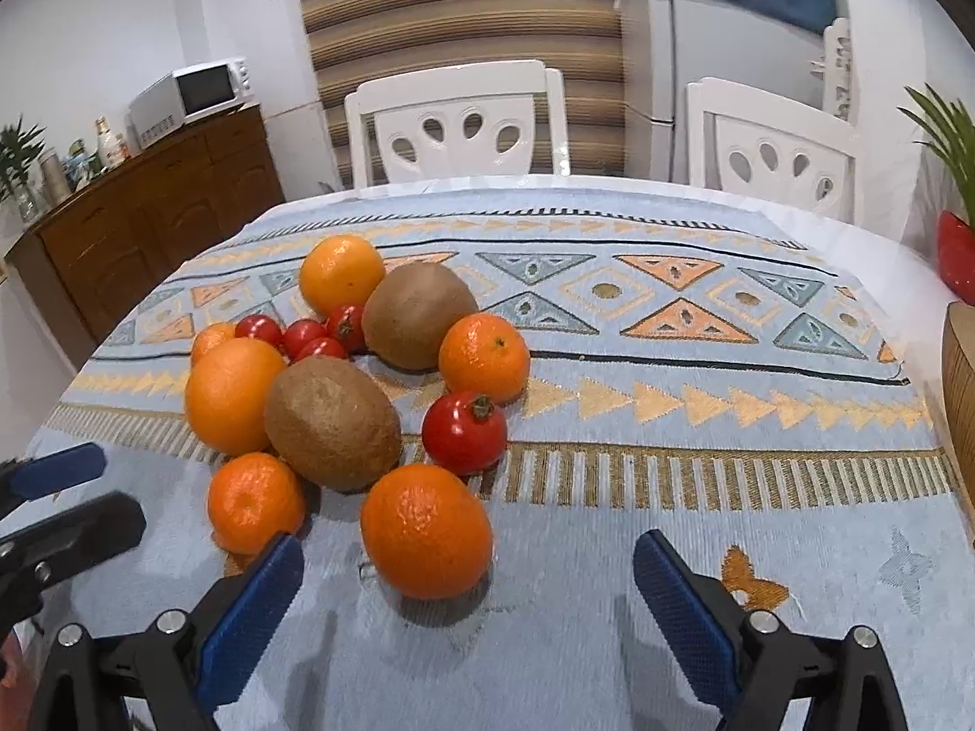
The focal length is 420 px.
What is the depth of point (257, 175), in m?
1.362
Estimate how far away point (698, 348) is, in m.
0.206
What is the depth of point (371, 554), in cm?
12.3
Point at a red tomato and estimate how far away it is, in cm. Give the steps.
Location: (465, 432)
Edges: (428, 411), (502, 453)
Size in the image = sqrt((502 - 428)^2 + (453 - 411)^2) = 85 px
Real size ≈ 3.3 cm
Depth = focal length * real size / size in the image = 420 * 3.3 / 85 = 16.3 cm
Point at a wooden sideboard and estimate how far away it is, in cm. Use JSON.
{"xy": [164, 208], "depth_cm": 96.7}
